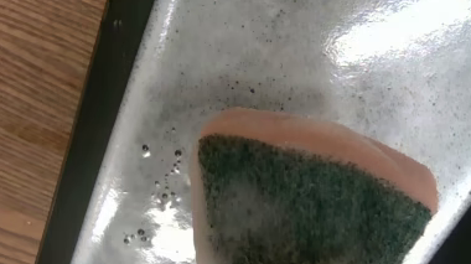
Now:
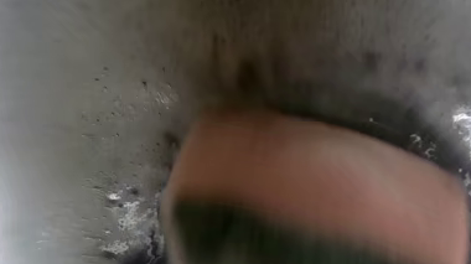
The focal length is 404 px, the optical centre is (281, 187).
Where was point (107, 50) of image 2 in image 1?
[233, 6]
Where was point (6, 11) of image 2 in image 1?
out of view
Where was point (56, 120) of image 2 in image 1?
[198, 34]
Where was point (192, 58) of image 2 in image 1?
[269, 17]
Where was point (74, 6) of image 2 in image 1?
out of view
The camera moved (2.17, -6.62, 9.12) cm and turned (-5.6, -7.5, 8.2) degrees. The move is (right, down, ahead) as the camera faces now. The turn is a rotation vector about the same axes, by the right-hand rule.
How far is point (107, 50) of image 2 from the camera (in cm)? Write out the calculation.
Match in image 1: (233, 6)
Lens distortion: small
With the camera's turn undone = (233, 6) rotated by (5.6, 7.5, -8.2) degrees = (256, -36)
Disparity in x = 256 − 107 = 149 px
Pixels from centre = 256 − 281 = -25 px
Depth = (focal length × move right − pixels from centre × move ahead) / disparity = (404 × 2.17 − (-25) × 9.12) / 149 = (876.68 − (-228)) / 149 = 1104.68 / 149 = 7.4 cm
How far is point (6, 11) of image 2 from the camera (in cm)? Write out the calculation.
Match in image 1: out of view, so can't triangulate
Depth ≈ 7.2 cm
